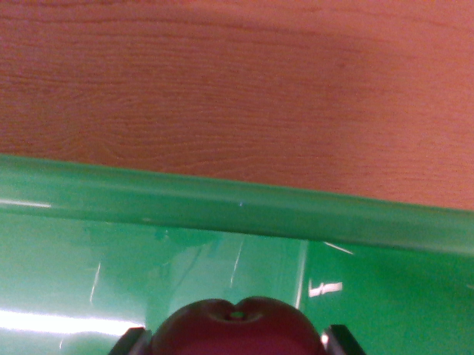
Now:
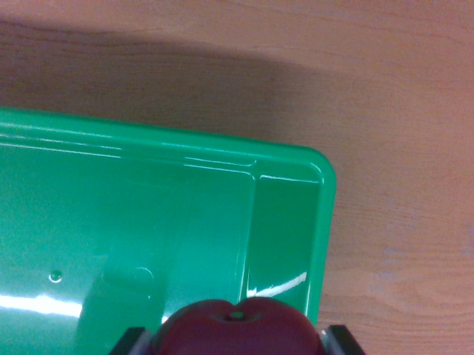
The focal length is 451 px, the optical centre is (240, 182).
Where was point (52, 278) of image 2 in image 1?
out of view
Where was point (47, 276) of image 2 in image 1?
out of view
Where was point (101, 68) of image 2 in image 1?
[41, 45]
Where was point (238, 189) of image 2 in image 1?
[280, 252]
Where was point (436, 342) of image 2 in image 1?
out of view
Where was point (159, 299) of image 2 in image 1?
out of view
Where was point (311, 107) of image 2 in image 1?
[403, 114]
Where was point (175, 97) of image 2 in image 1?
[174, 98]
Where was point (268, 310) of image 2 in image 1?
on the gripper
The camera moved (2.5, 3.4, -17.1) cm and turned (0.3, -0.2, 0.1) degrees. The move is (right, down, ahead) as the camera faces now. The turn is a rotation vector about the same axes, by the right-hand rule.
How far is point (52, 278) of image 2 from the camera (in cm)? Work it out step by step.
Match in image 1: out of view, so can't triangulate
Depth by eye ≈ 40.8 cm
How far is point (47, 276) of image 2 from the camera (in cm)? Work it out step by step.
Match in image 1: out of view, so can't triangulate
Depth by eye ≈ 40.7 cm
